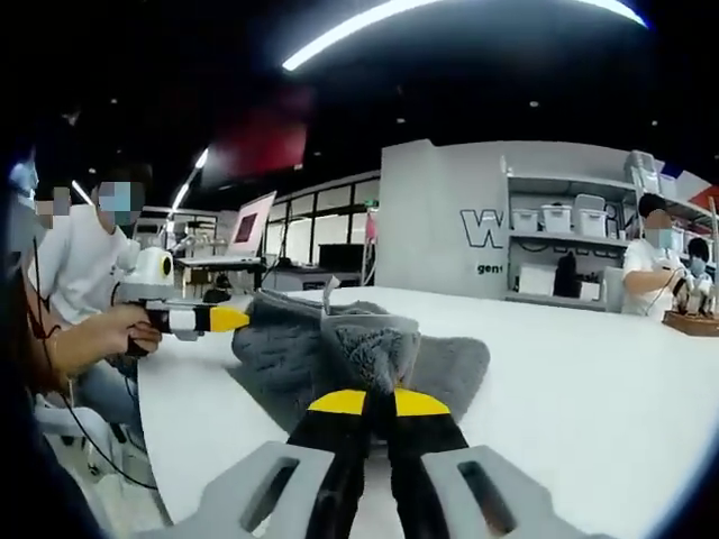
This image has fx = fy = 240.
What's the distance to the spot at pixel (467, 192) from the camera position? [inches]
103.6

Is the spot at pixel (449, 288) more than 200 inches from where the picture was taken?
No

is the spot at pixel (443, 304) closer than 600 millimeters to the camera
No

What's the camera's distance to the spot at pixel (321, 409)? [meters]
0.086

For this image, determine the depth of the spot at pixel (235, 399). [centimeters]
18.4

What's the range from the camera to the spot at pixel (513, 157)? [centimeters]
224.7

